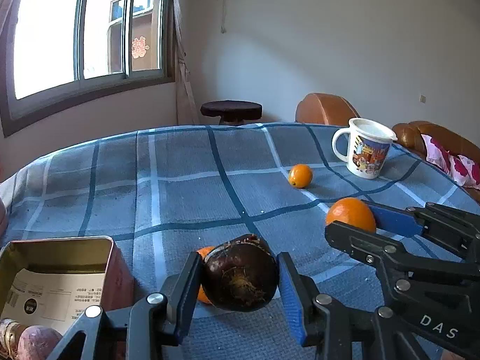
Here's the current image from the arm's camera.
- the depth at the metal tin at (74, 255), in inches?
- 6 inches
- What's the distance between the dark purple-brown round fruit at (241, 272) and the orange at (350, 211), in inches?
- 3 inches
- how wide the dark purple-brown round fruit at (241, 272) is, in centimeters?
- 4 centimeters
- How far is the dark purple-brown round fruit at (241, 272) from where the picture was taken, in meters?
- 0.10 meters
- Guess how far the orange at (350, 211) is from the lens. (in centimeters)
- 13 centimeters
